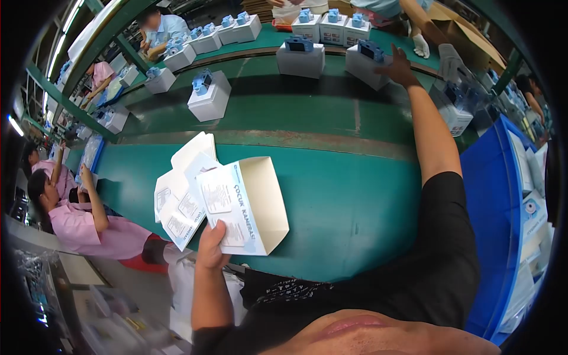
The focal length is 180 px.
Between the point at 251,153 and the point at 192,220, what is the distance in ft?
0.744

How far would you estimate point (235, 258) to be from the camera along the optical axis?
15.19 inches

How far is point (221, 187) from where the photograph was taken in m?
0.262

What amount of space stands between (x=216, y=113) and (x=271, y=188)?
336mm

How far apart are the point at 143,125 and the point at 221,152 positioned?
541mm

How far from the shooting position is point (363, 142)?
42.7 cm

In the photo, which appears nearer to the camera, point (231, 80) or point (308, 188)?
point (308, 188)

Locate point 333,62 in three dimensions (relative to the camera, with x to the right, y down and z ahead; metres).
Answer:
(0.184, -0.430, 0.540)

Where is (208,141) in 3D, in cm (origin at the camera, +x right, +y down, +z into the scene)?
(-21.4, -11.5, 48.9)

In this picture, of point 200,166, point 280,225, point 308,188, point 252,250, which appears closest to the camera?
point 252,250

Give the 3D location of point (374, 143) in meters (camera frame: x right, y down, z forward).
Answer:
(0.239, -0.096, 0.421)

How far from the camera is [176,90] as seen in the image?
0.683m

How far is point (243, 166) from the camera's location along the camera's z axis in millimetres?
332

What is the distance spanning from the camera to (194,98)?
46.7cm

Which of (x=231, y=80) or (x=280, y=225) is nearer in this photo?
(x=280, y=225)

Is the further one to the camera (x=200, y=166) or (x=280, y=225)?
(x=200, y=166)

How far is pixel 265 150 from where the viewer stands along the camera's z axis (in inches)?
18.05

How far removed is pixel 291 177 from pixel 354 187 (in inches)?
5.89

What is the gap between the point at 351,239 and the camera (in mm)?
363

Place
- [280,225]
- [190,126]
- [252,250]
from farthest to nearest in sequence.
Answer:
[190,126] → [280,225] → [252,250]

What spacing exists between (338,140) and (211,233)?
0.359 meters

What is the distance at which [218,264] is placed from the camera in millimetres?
304

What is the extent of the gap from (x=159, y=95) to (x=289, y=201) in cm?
86.8
